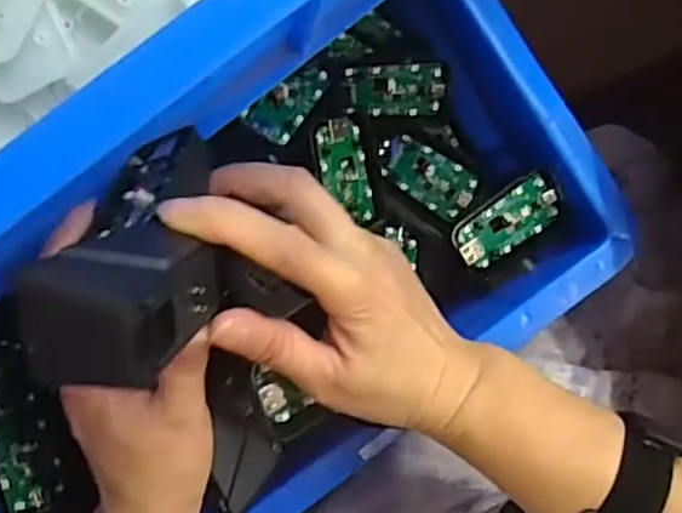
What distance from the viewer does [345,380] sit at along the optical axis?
0.917 ft

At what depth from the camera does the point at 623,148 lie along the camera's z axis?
20.65 inches

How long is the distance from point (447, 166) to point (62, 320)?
273mm

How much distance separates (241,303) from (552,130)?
21.7 cm

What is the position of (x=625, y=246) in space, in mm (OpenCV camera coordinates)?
(156, -5, 384)

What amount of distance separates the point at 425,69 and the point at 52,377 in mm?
272

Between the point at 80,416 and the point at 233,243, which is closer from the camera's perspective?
the point at 233,243

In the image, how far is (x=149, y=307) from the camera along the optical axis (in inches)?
8.47

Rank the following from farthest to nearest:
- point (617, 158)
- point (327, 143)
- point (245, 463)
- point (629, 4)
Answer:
1. point (629, 4)
2. point (617, 158)
3. point (327, 143)
4. point (245, 463)

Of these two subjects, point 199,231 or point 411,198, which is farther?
point 411,198

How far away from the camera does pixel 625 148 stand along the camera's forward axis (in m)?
0.53

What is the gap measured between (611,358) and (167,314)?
1.051 feet

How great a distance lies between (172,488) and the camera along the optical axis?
0.960 ft

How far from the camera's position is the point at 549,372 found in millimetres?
421

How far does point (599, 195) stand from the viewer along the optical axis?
38.7 centimetres

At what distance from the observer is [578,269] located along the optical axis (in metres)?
0.39

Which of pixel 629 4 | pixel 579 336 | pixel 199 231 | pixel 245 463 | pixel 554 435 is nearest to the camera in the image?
pixel 199 231

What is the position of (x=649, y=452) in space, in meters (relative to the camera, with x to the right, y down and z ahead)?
(0.125, 0.080, 0.281)

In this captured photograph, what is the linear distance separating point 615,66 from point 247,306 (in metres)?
0.53

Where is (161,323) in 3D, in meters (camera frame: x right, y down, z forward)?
(-0.057, 0.021, 0.224)

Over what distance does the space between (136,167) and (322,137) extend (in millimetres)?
130

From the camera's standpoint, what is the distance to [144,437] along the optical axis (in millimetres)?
282
